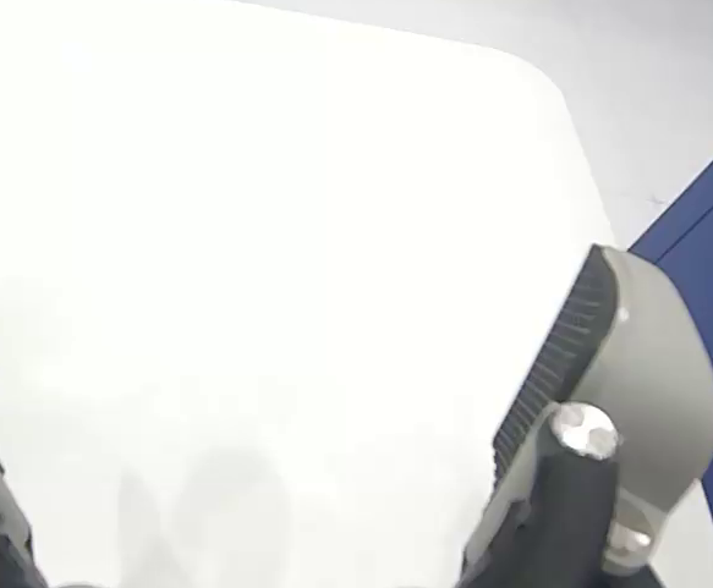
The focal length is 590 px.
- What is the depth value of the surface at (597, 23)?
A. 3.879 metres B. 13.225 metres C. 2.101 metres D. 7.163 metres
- C
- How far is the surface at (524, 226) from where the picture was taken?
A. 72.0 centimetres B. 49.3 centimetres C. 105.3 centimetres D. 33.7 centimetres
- D
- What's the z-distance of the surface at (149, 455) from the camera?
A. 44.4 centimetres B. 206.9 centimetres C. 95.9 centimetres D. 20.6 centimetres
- D
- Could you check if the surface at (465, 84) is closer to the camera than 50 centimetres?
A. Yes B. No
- A
